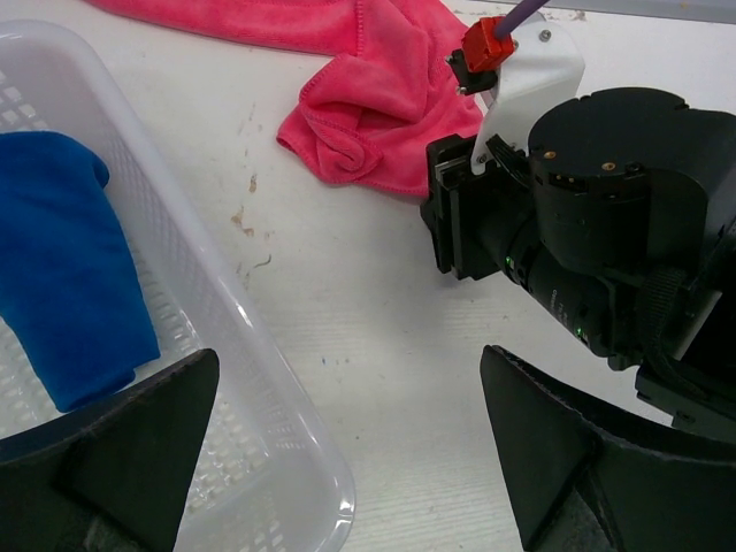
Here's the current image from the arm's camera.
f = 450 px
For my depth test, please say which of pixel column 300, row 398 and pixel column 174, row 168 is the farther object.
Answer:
pixel column 174, row 168
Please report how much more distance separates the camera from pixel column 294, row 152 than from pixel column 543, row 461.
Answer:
27.4 centimetres
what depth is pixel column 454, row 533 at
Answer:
33.9 centimetres
